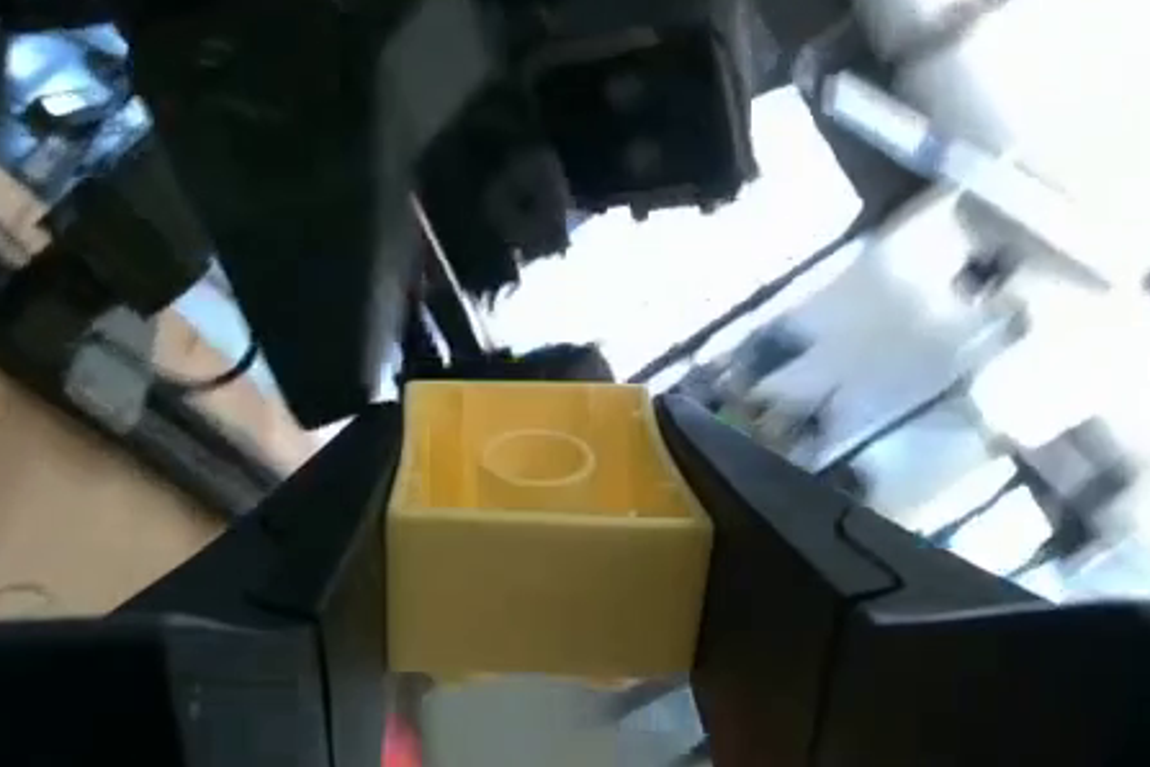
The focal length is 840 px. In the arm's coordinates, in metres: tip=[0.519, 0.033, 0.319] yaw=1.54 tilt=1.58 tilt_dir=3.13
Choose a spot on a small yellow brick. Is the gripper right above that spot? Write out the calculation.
Small yellow brick: at (541, 531)
Going straight down, the gripper lands at: (540, 453)
Offset right in the image ≈ -0.005 m
Offset up in the image ≈ -0.026 m
Image right, in the arm's axes = (cos(yaw), sin(yaw)) = (cos(1.54), sin(1.54)) = (0.031, 1.000)
Image up, in the arm's axes = (-sin(yaw), cos(yaw)) = (-1.000, 0.031)
Move = offset right · image right + offset up · image up = -0.005 · (0.031, 1.000) + (-0.026) · (-1.000, 0.031) = (0.026, -0.006) m
Target = tip + move = (0.519, 0.033) + (0.026, -0.006) = (0.545, 0.027) m
Length of the move = √(0.026² + (-0.006)²) = 0.027 m
Lined up (within 0.02 m)? 0.027 ≥ 0.02, so no
